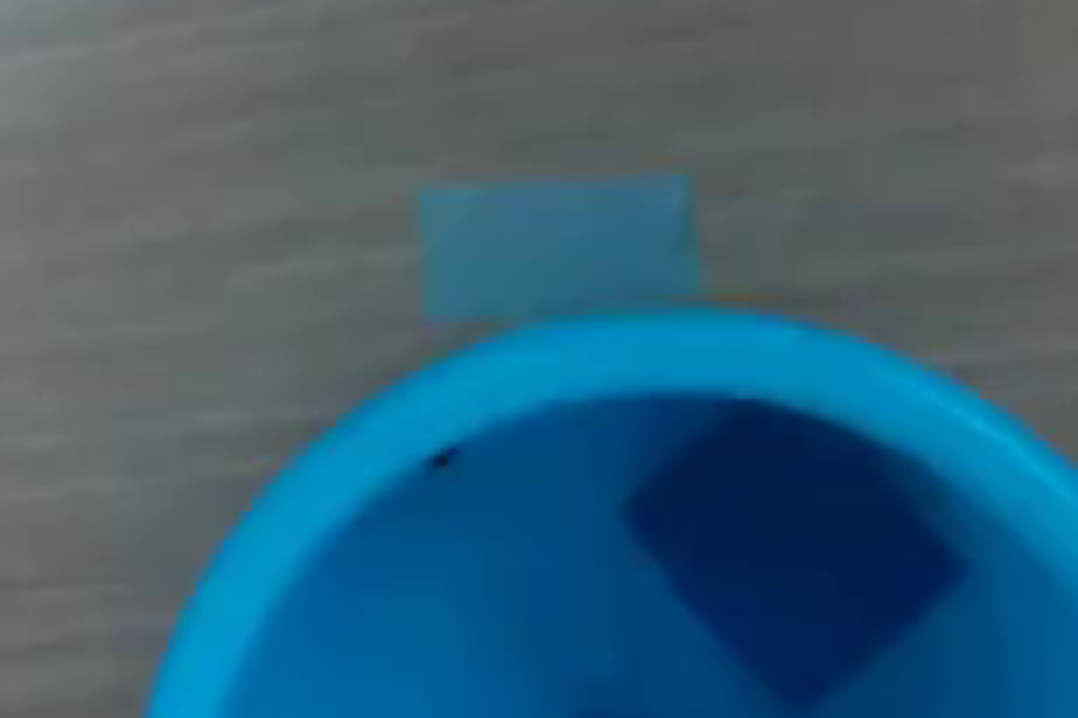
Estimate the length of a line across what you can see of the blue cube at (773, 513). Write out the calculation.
Real size ~ 3.2 cm
Endpoints: (705, 439), (892, 643)
Apparent size = sqrt((892 - 705)**2 + (643 - 439)**2) = 277 px
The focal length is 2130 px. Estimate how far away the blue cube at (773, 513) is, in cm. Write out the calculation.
Depth = focal length * real size / apparent size = 2130 * 3.2 / 277 = 24.6 cm
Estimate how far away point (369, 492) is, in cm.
19.2
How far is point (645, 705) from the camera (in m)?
0.26
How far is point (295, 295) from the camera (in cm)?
26.5
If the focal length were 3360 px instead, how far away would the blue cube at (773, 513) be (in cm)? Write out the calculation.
Depth = focal length * real size / apparent size = 3360 * 3.2 / 277 = 38.8 cm
